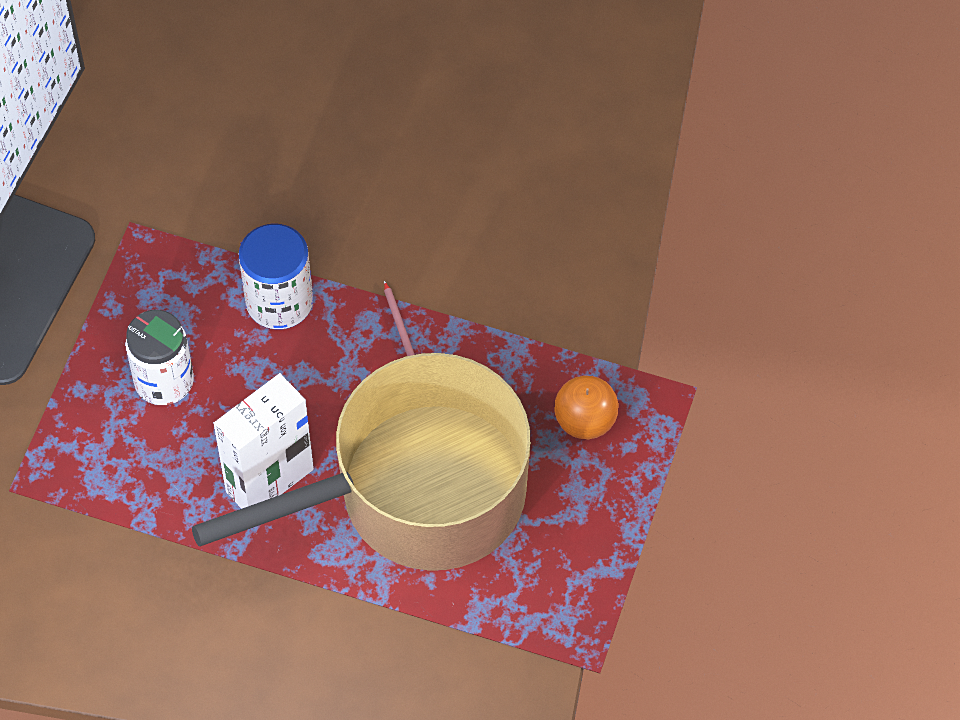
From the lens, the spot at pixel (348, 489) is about 3.13 metres away.
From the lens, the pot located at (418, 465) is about 3.26 metres away.
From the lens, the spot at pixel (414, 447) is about 3.27 metres away.
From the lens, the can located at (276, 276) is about 3.24 metres away.
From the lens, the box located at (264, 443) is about 3.12 metres away.
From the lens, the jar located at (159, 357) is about 3.20 metres away.
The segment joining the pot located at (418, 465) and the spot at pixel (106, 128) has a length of 0.56 metres.
